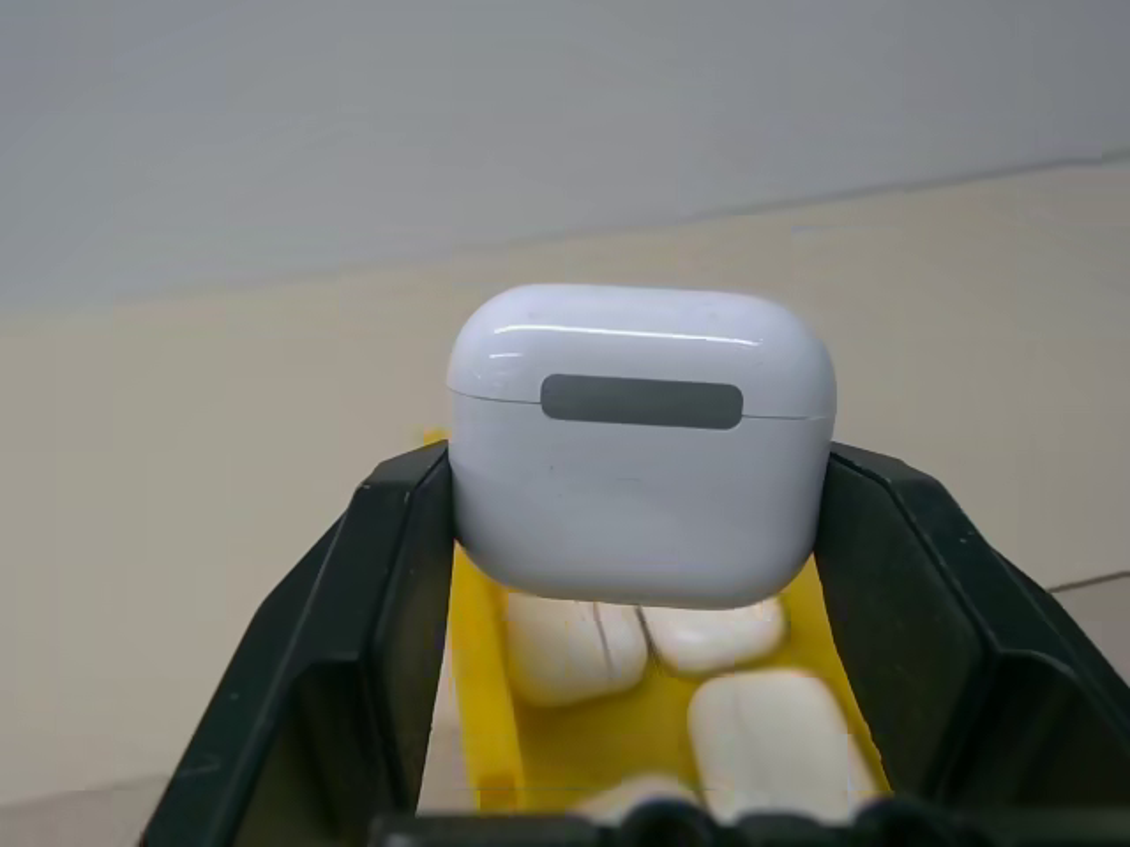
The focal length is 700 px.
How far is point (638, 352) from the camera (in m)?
0.083
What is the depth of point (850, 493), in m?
0.087
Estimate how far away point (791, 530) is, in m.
0.087
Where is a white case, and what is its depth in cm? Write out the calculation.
Location: (641, 431)
Edges: (453, 436), (826, 455)
Size in the image = √((826 - 453)² + (455 - 436)²) = 373 px
Physical size ≈ 4.7 cm
Depth = focal length × physical size / size in the image = 700 × 4.7 / 373 = 8.8 cm
